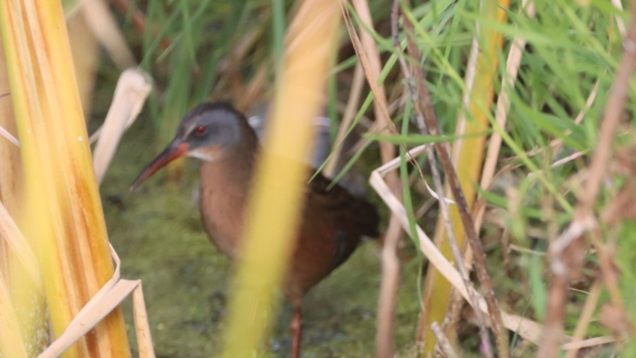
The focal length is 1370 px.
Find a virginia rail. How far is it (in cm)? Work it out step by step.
Location: (232, 194)
Opposite edges: (178, 128), (342, 262)
Span in the image = sqrt((342 - 178)**2 + (262 - 128)**2) = 212 px
Physical span ~ 12.9 cm
Distance from the camera = focal length * physical span / span in the image = 1370 * 12.9 / 212 = 83.4 cm
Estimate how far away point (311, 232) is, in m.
0.82
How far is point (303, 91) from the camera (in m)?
0.48
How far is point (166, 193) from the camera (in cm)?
99.5
